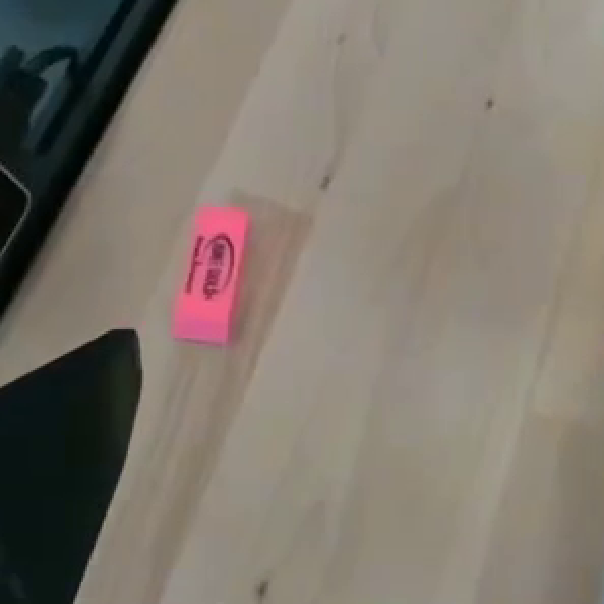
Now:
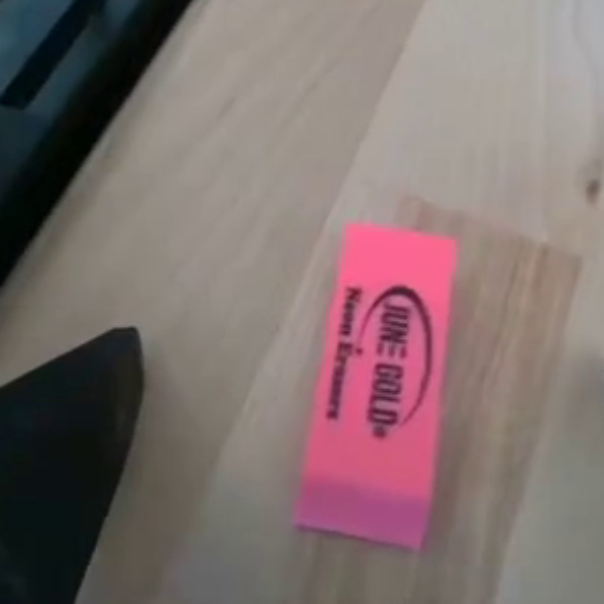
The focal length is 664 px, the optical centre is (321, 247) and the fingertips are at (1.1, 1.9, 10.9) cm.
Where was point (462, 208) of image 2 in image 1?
[260, 194]
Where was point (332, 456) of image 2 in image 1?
[187, 308]
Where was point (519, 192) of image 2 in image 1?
[289, 185]
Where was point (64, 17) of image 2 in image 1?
[64, 101]
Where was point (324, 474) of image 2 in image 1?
[184, 315]
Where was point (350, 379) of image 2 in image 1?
[196, 276]
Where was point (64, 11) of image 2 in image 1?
[64, 97]
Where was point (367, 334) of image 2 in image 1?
[205, 256]
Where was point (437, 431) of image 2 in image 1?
[234, 296]
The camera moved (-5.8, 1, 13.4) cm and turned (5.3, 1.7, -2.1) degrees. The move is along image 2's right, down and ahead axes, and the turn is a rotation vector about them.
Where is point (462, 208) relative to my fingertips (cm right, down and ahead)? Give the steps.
In image 1: (260, 194)
Lens distortion: small
With the camera's turn undone = (260, 194) rotated by (-5.3, -1.7, 2.1) degrees = (241, 253)
Parallax in x = 241 - 462 = -221 px
Pixels from centre = 241 - 321 = -80 px
Depth = (focal length * move right - pixels from centre * move ahead) / parallax = (664 * (-5.8) - (-80) * 13.4) / (-221) = (-3851.2 - (-1072)) / (-221) = -2779.2 / (-221) = 12.6 cm
Right of the camera = (x - centre x) * depth / focal length = (462 - 321) * 12.6 / 664 = 2.7 cm
Down from the camera = (y - centre y) * depth / focal length = (208 - 247) * 12.6 / 664 = -0.7 cm
From the fingertips = (right, down, depth) - fingertips = (2.7, -0.7, 12.6) - (1.1, 1.9, 10.9) = (1.6, -2.6, 1.7) cm
Between the fingers? no
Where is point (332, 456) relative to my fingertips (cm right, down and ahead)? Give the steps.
In image 1: (187, 308)
Lens distortion: small
With the camera's turn undone = (187, 308) rotated by (-5.3, -1.7, 2.1) degrees = (161, 366)
Parallax in x = 161 - 332 = -171 px
Pixels from centre = 161 - 321 = -160 px
Depth = (focal length * move right - pixels from centre * move ahead) / parallax = (664 * (-5.8) - (-160) * 13.4) / (-171) = (-3851.2 - (-2144)) / (-171) = -1707.2 / (-171) = 10.0 cm
Right of the camera = (x - centre x) * depth / focal length = (332 - 321) * 10.0 / 664 = 0.2 cm
Down from the camera = (y - centre y) * depth / focal length = (456 - 247) * 10.0 / 664 = 3.1 cm
From the fingertips = (right, down, depth) - fingertips = (0.2, 3.1, 10.0) - (1.1, 1.9, 10.9) = (-0.9, 1.2, -0.9) cm
Between the fingers? yes
